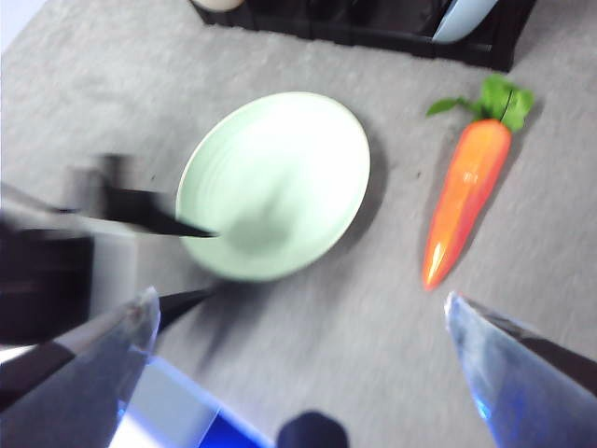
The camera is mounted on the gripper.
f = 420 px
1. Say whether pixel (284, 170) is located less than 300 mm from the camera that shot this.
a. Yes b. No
b.
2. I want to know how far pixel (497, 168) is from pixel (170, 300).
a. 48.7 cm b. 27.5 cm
b.
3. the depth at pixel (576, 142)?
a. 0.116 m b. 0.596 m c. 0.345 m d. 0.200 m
c.
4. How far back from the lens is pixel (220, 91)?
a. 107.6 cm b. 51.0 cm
b.
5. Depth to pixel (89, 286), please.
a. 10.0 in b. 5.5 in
a.
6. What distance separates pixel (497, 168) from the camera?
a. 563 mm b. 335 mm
b.
